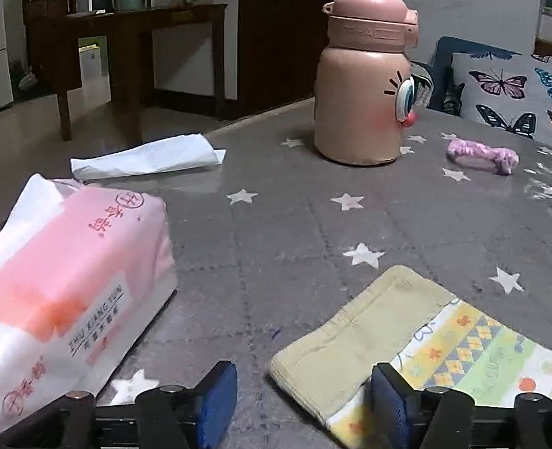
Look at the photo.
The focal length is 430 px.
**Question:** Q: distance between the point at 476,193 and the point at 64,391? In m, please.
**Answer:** 0.324 m

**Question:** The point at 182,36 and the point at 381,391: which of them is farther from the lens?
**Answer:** the point at 182,36

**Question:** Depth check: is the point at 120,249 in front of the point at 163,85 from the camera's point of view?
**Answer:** yes

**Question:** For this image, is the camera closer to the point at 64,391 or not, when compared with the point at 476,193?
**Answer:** yes

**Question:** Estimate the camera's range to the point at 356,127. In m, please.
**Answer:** 0.348 m

